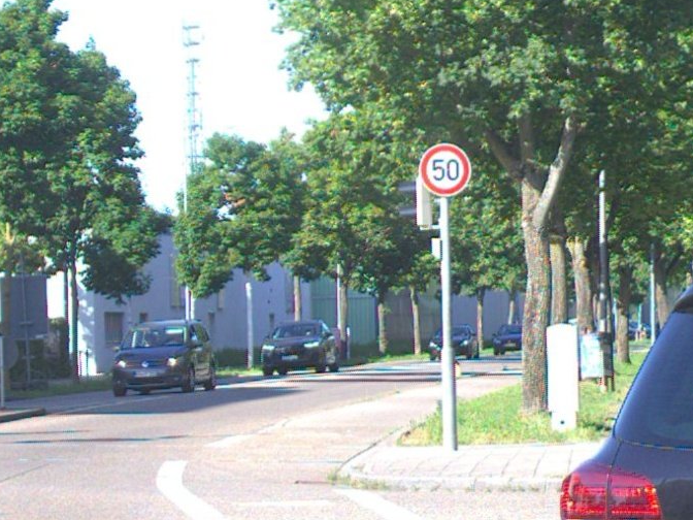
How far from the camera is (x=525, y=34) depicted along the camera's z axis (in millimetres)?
50453

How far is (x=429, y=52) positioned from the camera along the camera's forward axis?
4980cm

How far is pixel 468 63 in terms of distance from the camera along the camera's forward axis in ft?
163

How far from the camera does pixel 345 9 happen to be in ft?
161

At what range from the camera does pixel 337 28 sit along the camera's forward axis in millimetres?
49819

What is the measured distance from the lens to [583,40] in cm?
4891

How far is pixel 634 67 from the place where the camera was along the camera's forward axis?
51.1m

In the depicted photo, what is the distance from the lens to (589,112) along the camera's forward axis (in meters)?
53.4

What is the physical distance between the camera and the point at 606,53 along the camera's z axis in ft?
160
